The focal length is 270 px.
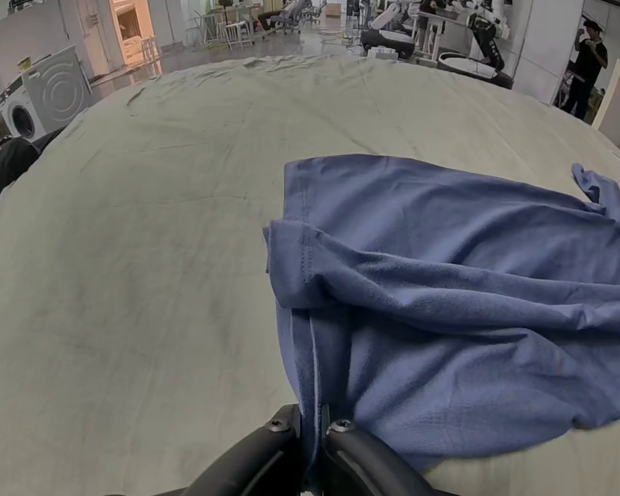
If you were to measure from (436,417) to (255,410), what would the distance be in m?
0.097

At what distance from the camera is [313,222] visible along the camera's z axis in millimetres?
205

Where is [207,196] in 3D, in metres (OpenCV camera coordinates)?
(-0.098, -0.052, 0.250)

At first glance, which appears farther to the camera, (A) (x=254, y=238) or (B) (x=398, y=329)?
(A) (x=254, y=238)

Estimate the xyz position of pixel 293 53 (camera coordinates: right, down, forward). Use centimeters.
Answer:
(-22.7, -277.1, 327.1)

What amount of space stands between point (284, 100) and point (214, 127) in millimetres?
132

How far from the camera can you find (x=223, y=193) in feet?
0.824

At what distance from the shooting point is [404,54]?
2.942 meters

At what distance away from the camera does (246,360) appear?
147 millimetres

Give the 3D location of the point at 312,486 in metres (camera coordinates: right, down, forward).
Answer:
(0.001, 0.089, 0.076)

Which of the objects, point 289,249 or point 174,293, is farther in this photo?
point 174,293

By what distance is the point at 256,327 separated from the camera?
6.35 inches

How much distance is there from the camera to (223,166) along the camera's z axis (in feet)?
0.931

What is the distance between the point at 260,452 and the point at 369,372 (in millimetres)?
76

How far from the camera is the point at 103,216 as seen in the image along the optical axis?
0.246 metres

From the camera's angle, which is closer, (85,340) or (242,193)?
(85,340)

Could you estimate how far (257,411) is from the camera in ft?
0.418

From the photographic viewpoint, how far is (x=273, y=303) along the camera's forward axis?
0.172 metres

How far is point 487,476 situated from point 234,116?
0.483 metres

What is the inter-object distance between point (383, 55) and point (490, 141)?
120.60 inches

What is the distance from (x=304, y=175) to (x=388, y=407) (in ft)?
0.670

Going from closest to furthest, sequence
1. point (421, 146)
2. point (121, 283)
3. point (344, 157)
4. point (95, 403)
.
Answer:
1. point (95, 403)
2. point (121, 283)
3. point (344, 157)
4. point (421, 146)

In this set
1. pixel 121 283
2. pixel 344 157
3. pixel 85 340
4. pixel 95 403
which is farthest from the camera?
pixel 344 157
